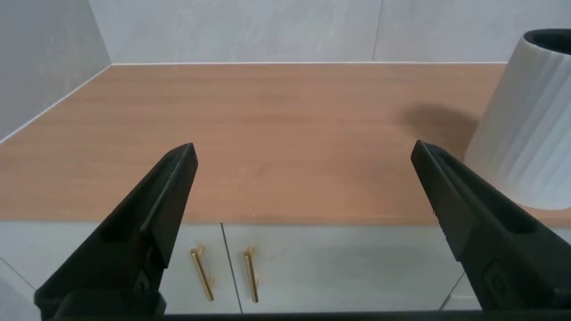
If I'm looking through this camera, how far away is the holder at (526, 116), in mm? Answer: Around 352 millimetres
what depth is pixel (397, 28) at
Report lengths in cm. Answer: Around 79.8 centimetres
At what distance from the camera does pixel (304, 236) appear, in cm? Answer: Around 41.5 centimetres
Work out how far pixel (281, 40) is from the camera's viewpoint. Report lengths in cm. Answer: Around 81.7 centimetres
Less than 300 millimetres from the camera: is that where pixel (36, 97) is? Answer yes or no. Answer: No
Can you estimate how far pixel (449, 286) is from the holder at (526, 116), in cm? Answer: Around 35.3 centimetres
